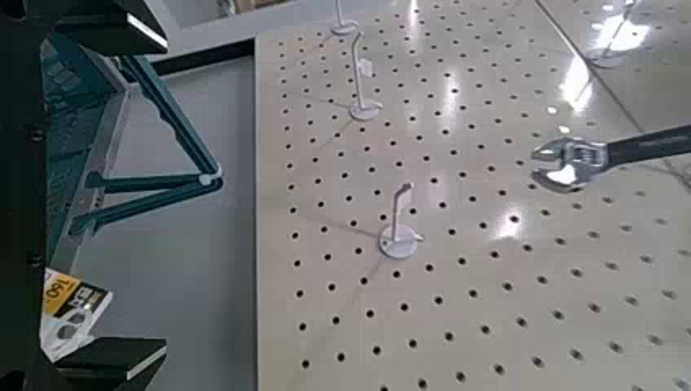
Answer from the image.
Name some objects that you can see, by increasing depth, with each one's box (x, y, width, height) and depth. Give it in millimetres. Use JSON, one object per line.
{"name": "adjustable wrench", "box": [531, 125, 160, 69], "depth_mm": 241}
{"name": "yellow and white package", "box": [41, 269, 71, 93], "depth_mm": 243}
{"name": "white metal hook", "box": [378, 182, 46, 77], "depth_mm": 322}

